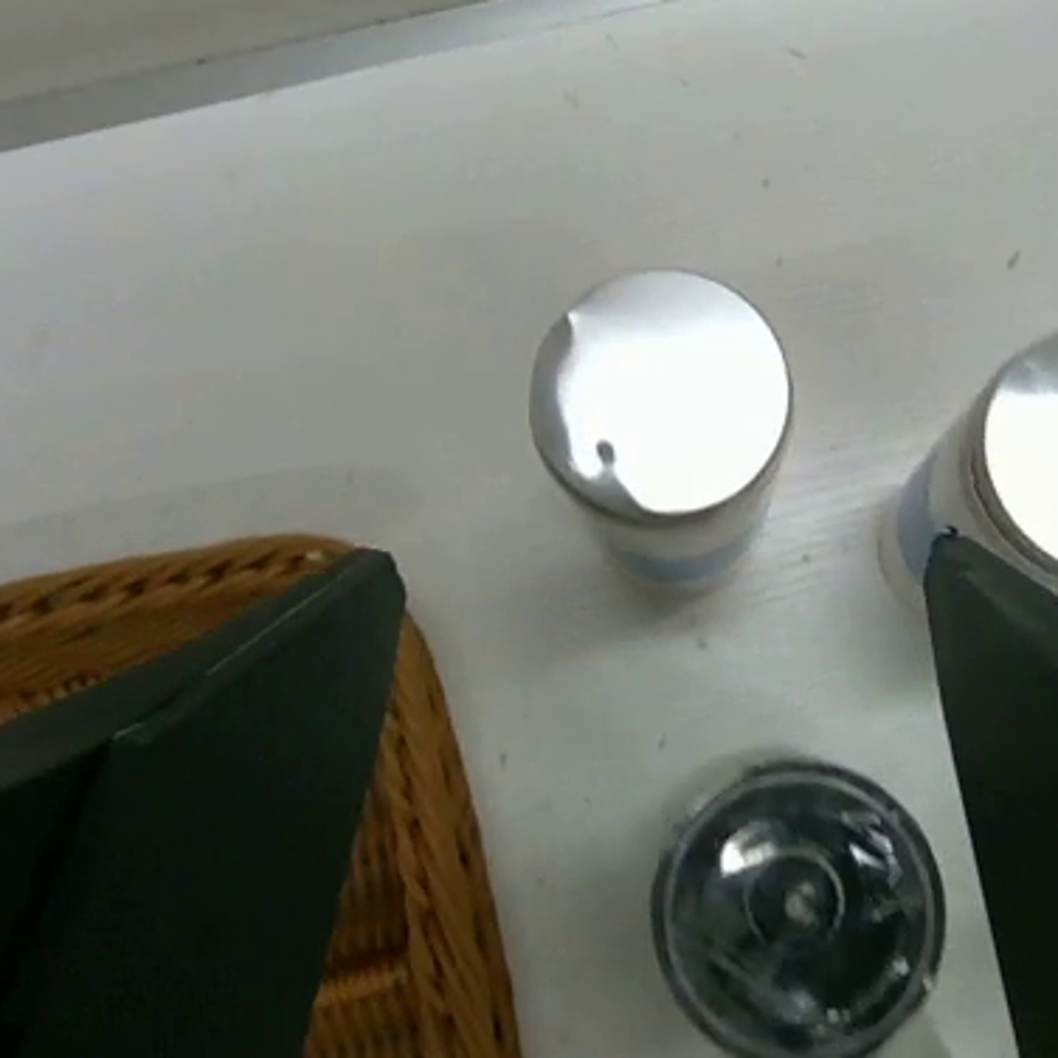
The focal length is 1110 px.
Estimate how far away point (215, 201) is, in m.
0.422
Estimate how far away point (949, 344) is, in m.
0.402
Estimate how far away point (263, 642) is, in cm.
10.6
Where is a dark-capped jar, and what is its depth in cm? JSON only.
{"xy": [797, 913], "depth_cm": 23.2}
